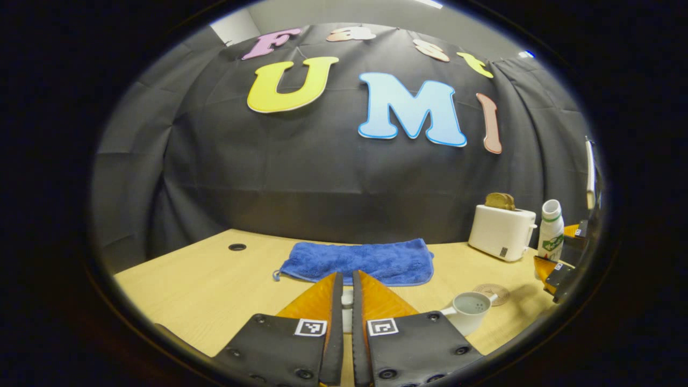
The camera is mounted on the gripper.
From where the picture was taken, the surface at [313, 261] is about 0.37 metres away.
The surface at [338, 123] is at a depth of 0.55 metres.
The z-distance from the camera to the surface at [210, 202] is 0.57 metres.
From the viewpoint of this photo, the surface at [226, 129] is 0.51 metres away.
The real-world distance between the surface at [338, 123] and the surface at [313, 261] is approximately 0.49 metres.
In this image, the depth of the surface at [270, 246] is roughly 0.52 metres.
